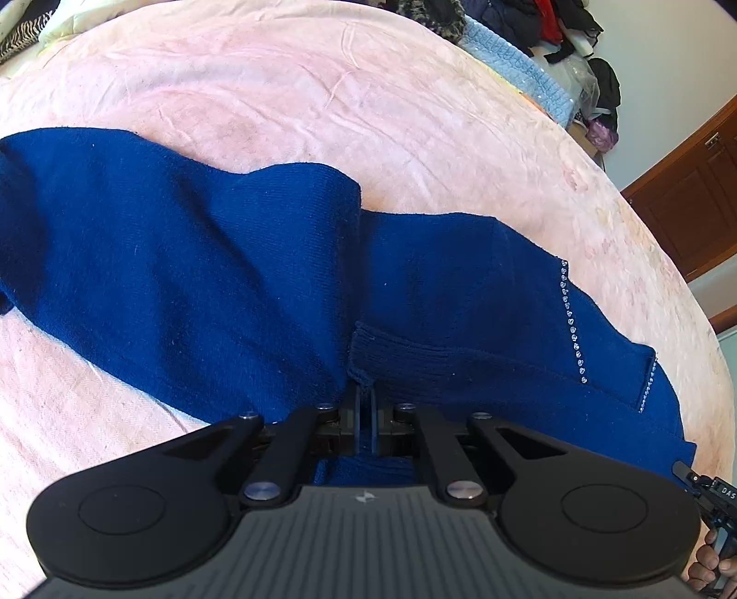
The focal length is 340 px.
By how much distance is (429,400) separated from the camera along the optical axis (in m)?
0.162

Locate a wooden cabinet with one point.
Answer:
[691,203]

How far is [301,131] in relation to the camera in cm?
20.9

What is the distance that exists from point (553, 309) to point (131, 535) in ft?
0.874

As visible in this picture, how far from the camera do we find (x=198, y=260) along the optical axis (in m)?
0.146

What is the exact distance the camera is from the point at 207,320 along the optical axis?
0.142 m

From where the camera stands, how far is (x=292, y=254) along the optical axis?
0.503 ft

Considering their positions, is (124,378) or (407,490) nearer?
(407,490)

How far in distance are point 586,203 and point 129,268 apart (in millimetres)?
444

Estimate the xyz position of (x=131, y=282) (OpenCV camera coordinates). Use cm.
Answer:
(-10.7, -0.9, 13.2)

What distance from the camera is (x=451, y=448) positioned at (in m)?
0.074

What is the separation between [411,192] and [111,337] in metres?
0.199

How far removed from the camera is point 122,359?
12.2 centimetres

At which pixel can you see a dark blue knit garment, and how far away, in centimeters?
(184, 258), 14.3 centimeters

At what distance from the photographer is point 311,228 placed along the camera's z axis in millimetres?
153

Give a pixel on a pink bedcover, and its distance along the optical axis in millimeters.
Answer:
(323, 92), 232 millimeters

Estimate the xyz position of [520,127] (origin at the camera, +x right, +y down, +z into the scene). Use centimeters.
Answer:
(18.9, -21.3, 34.8)

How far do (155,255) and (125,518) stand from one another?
12.6cm

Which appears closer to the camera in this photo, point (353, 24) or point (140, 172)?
point (140, 172)

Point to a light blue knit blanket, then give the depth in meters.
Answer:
(521, 65), 0.541 meters

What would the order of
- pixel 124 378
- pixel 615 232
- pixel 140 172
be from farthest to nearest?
pixel 615 232, pixel 140 172, pixel 124 378
